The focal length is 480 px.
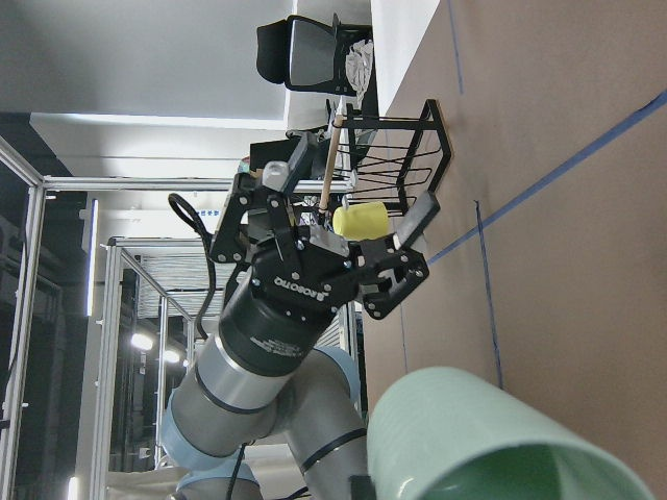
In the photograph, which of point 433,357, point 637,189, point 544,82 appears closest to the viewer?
point 637,189

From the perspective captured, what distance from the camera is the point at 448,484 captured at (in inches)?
8.57

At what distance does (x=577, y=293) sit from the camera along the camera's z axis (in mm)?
460

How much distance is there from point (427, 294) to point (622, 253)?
48.1cm

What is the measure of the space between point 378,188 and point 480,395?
3.408 ft

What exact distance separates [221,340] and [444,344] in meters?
0.506

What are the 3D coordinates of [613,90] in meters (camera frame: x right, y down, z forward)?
(0.238, -0.135, 0.410)

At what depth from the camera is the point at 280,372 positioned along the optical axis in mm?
381

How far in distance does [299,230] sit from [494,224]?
0.347 m

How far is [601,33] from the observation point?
42.3 cm

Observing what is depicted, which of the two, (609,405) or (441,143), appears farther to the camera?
(441,143)

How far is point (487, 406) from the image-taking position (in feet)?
0.586

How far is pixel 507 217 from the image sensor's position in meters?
0.591

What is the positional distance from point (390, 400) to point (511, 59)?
506 mm

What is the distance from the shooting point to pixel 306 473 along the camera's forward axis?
48.5 centimetres

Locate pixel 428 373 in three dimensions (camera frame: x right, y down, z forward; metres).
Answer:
(0.041, 0.055, 0.212)

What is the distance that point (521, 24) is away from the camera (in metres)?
0.550

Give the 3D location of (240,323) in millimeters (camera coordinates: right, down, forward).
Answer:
(-71, 56, 363)

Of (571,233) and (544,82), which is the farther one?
(544,82)

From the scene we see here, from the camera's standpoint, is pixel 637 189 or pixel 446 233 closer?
pixel 637 189

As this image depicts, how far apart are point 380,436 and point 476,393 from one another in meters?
0.041

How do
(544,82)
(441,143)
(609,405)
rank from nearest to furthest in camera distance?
(609,405) < (544,82) < (441,143)

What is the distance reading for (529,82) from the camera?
53.5 centimetres
